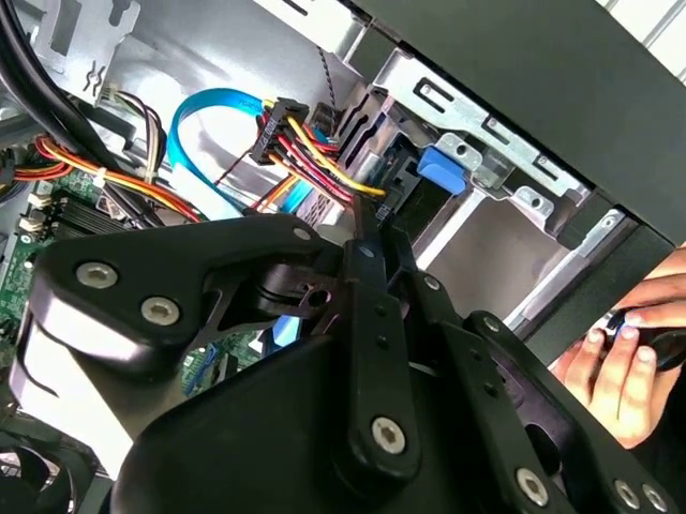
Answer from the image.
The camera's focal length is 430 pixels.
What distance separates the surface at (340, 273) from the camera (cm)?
11.1 cm.
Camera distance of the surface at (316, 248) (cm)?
11.6 cm.
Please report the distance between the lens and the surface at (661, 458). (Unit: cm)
59.0 cm.
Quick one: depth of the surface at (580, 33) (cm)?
11.4 cm.
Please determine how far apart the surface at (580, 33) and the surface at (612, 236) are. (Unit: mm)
72 mm.
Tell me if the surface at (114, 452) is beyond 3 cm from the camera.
Yes.
